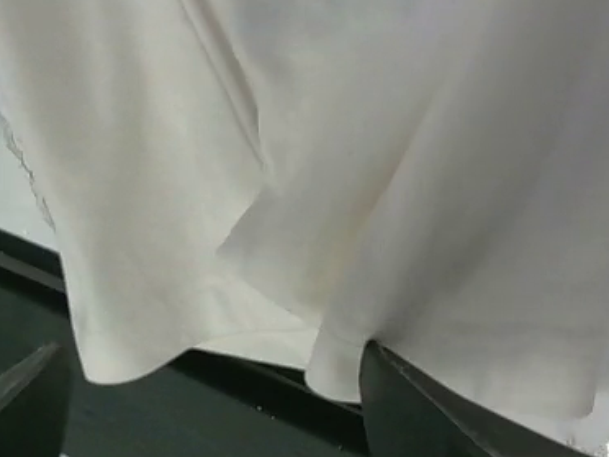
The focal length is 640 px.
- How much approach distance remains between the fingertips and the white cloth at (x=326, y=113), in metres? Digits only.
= 0.057
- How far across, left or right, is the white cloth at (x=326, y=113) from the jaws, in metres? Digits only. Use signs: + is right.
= 0.029
